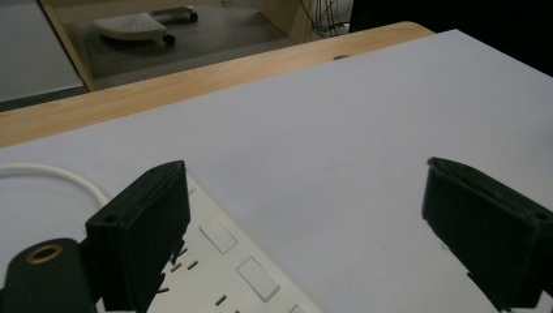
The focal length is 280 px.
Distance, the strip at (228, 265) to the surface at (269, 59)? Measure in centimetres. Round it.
Approximately 36 cm
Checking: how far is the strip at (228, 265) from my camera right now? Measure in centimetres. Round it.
Approximately 20 cm
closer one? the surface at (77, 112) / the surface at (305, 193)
The surface at (305, 193)
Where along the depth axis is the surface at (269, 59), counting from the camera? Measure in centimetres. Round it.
Approximately 46 cm
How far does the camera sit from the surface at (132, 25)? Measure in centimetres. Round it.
Approximately 153 cm
